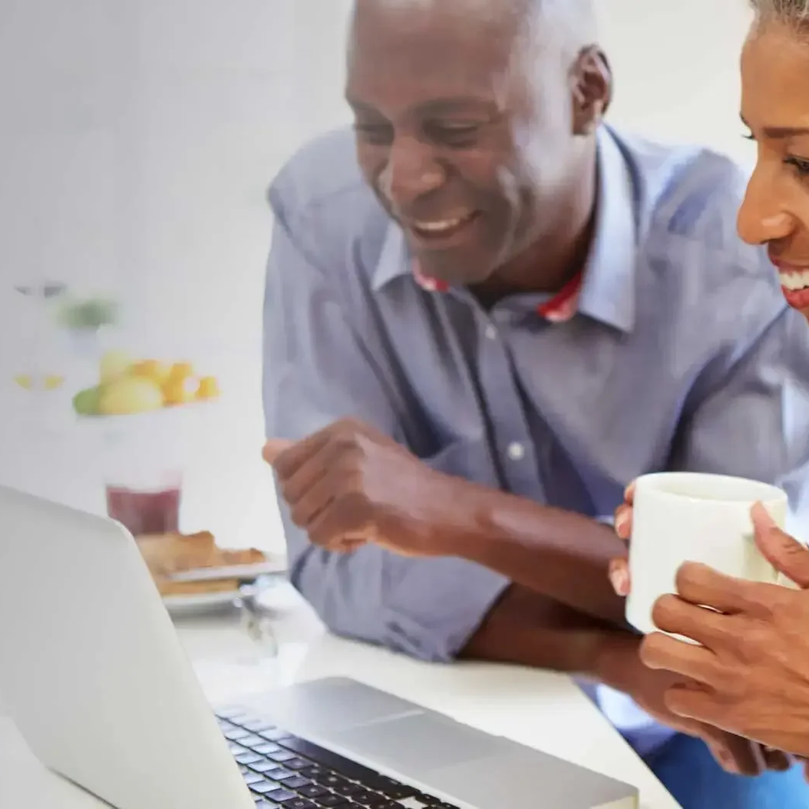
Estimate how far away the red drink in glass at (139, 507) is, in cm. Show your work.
Edge pixels: (107, 510), (179, 510)
Real span ≈ 6.5 cm
Span in pixels = 179 − 107 = 72 px
Focal length ≈ 1250 px
Depth = focal length × real span ÷ span in pixels = 1250 × 6.5 ÷ 72 = 112.8 cm
